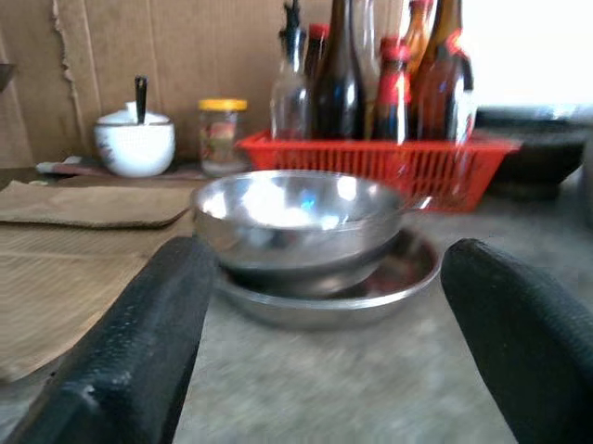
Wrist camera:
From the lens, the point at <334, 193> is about 30.6 centimetres away.
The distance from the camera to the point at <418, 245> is 27.0 centimetres.
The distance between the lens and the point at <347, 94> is 44.3 centimetres.
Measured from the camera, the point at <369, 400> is 17.3 centimetres away.
